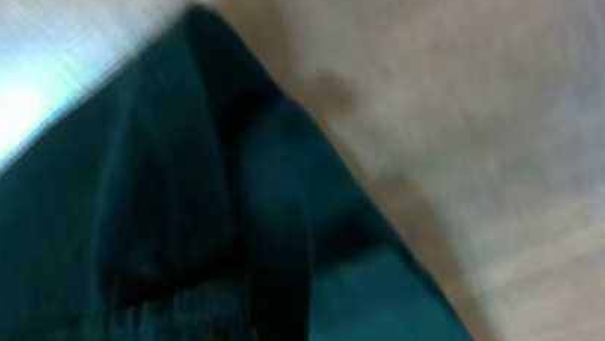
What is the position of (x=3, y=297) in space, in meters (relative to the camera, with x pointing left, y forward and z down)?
(0.150, 0.226, 0.064)

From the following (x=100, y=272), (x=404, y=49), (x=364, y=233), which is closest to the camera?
(x=404, y=49)

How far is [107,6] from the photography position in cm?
17.0

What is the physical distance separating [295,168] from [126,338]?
118 mm

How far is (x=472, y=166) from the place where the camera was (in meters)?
0.16

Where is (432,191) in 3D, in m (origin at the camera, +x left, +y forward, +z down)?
(-0.043, 0.167, 0.007)

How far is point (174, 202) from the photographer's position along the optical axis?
184mm

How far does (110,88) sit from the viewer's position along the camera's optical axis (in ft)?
0.59

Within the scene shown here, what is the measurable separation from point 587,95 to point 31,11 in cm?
19.4

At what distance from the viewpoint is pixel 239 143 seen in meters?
0.17

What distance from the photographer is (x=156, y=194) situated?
7.27 inches

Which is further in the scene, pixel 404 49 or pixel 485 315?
pixel 485 315

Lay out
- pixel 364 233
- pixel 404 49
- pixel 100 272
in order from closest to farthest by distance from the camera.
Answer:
1. pixel 404 49
2. pixel 364 233
3. pixel 100 272

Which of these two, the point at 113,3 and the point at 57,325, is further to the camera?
the point at 57,325

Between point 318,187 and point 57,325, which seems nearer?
point 318,187

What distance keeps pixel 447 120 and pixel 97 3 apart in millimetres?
130

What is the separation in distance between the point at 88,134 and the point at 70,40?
0.04m

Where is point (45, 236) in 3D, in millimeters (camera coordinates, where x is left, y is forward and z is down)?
(118, 209, 30)

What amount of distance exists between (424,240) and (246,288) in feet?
0.23

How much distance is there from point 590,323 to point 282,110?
0.13m

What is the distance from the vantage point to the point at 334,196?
0.17 metres

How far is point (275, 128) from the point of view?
166 mm

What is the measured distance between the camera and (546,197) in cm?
16.0
